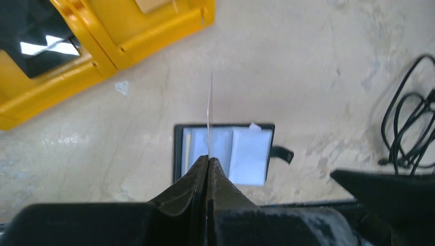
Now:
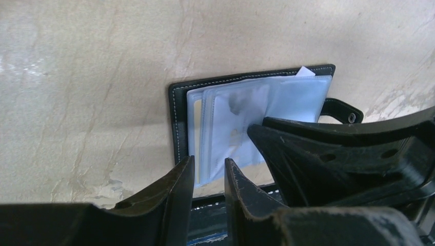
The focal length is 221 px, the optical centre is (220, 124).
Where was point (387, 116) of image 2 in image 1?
[329, 156]
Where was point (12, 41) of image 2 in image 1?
[89, 113]
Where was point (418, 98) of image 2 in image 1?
[353, 142]
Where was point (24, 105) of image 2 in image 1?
[86, 141]
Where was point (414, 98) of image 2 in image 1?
[348, 142]
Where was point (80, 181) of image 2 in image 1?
[105, 187]
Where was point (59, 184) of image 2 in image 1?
[93, 188]
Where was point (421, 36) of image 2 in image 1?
[328, 100]
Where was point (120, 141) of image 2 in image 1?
[129, 163]
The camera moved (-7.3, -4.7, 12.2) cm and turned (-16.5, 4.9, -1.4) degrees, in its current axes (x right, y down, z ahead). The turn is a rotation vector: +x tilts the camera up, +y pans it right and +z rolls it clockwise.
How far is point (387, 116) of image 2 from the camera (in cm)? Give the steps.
In image 1: (329, 156)
Lens distortion: small
Without the rotation = (329, 156) rotated by (16.5, -4.9, 1.4) degrees = (306, 94)
Parallax in x = 306 − 387 = -81 px
Pixels from centre = 306 − 220 = 86 px
Depth = (focal length × move right − pixels from centre × move ahead) / parallax = (221 × (-7.3) − 86 × 12.2) / (-81) = (-1613.3 − 1049.2) / (-81) = -2662.5 / (-81) = 32.9 cm
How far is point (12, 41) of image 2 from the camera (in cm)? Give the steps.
In image 1: (89, 113)
Lens distortion: small
Without the rotation = (89, 113) rotated by (16.5, -4.9, 1.4) degrees = (54, 40)
Parallax in x = 54 − 12 = 42 px
Pixels from centre = 54 − 220 = -166 px
Depth = (focal length × move right − pixels from centre × move ahead) / parallax = (221 × (-7.3) − (-166) × 12.2) / 42 = (-1613.3 − (-2025.2)) / 42 = 411.9 / 42 = 9.8 cm
